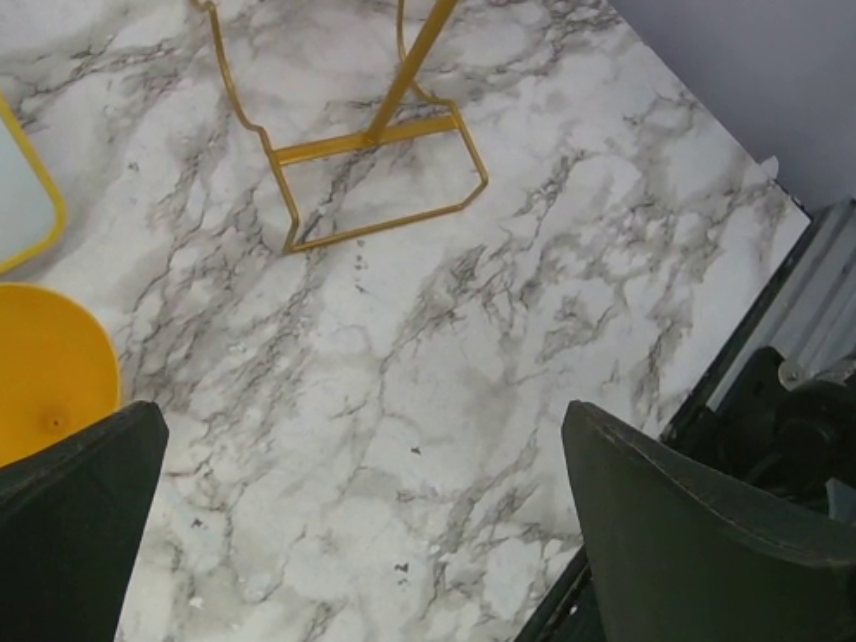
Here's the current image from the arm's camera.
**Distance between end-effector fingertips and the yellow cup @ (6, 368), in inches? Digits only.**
9.6

